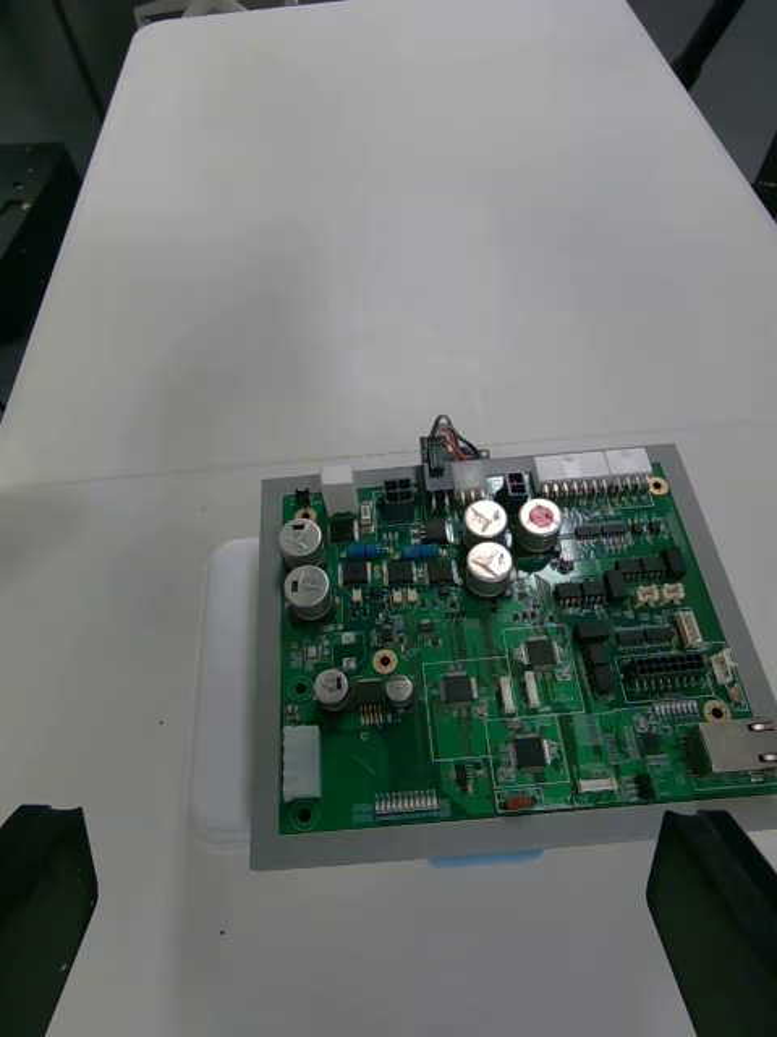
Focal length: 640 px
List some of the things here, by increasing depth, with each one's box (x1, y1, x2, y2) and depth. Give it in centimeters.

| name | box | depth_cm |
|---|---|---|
| gray rectangular plate | [249, 444, 777, 870] | 21.4 |
| green circuit board | [278, 465, 777, 834] | 23.4 |

